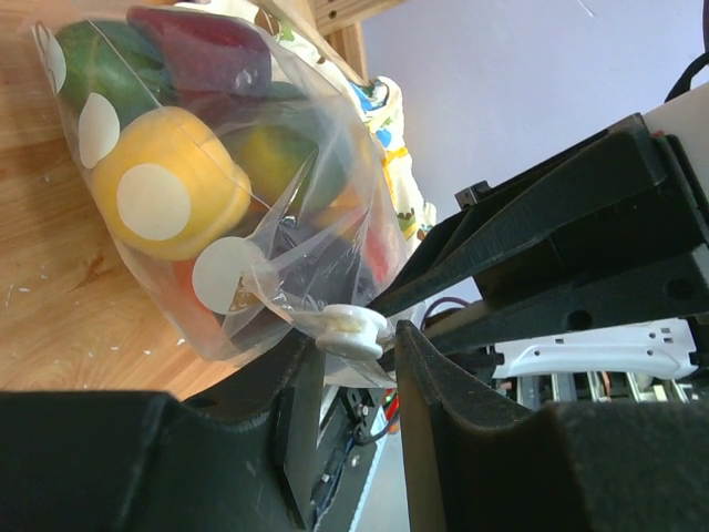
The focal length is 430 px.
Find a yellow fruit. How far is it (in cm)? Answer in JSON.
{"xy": [171, 191], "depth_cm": 17.6}
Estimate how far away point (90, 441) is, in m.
0.031
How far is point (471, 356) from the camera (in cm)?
45.9
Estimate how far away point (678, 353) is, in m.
0.423
